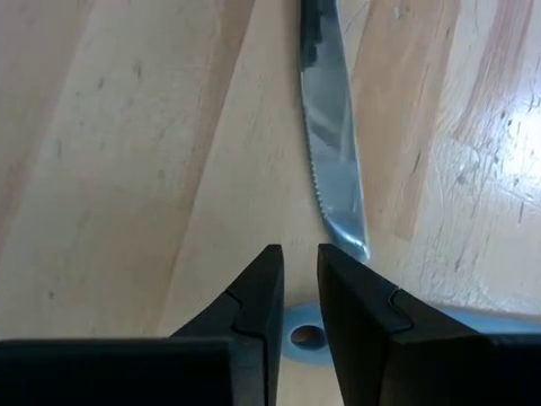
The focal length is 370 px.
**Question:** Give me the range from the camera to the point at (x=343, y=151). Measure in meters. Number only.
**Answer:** 0.14

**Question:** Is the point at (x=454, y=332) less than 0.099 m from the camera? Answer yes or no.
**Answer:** yes

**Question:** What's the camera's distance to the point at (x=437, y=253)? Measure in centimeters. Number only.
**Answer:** 15

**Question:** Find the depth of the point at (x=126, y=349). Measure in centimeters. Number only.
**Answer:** 3

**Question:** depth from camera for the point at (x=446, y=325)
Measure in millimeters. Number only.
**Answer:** 63

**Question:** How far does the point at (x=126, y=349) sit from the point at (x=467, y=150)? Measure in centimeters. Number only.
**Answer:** 16

